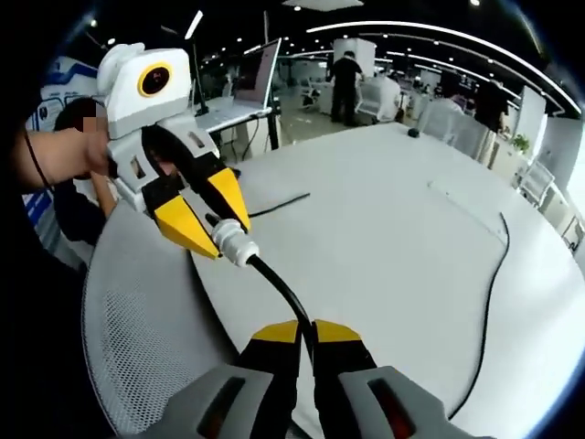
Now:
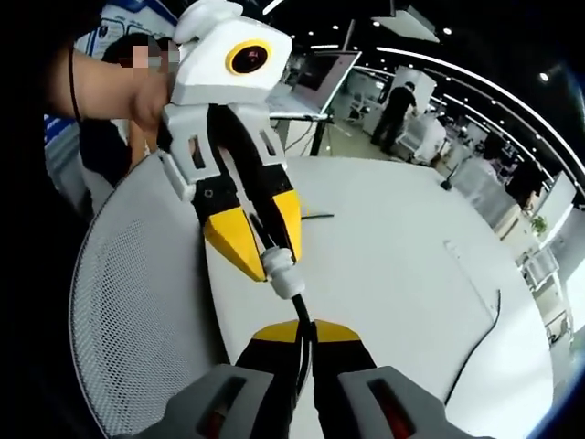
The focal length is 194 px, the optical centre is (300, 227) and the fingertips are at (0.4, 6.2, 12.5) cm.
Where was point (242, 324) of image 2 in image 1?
[247, 324]
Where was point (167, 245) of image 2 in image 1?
[160, 276]
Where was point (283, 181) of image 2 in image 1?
[216, 163]
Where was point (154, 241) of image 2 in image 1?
[146, 276]
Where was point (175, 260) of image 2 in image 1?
[170, 287]
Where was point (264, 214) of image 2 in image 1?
[207, 198]
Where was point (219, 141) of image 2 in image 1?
[158, 155]
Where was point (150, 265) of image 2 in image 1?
[148, 298]
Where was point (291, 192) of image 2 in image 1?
[224, 170]
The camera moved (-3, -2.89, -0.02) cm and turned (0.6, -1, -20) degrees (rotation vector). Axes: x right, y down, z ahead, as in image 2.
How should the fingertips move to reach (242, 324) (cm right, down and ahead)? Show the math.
Same point in image 1: (247, 324)
Lens distortion: too large to triangulate
Depth ≈ 23.5 cm
Right of the camera ≈ -7.9 cm
Down from the camera ≈ 13.3 cm
From the fingertips = (right, down, depth) - fingertips = (-7.9, 13.3, 23.5) - (0.4, 6.2, 12.5) = (-8.3, 7.1, 11.0) cm
If I closed now, would that point be between the fingertips? no
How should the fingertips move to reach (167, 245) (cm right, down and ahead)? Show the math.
Same point in image 1: (160, 276)
Lens distortion: too large to triangulate
Depth ≈ 23.9 cm
Right of the camera ≈ -19.7 cm
Down from the camera ≈ 2.7 cm
From the fingertips = (right, down, depth) - fingertips = (-19.7, 2.7, 23.9) - (0.4, 6.2, 12.5) = (-20.1, -3.5, 11.4) cm
If I closed now, would that point be between the fingertips? no
